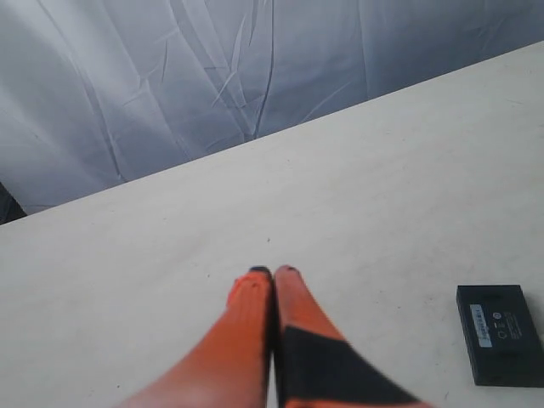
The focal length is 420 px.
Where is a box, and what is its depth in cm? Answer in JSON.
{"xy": [501, 333], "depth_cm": 35.4}
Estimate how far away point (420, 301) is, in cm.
42.1
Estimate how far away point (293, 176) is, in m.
0.618
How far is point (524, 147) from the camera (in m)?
0.562
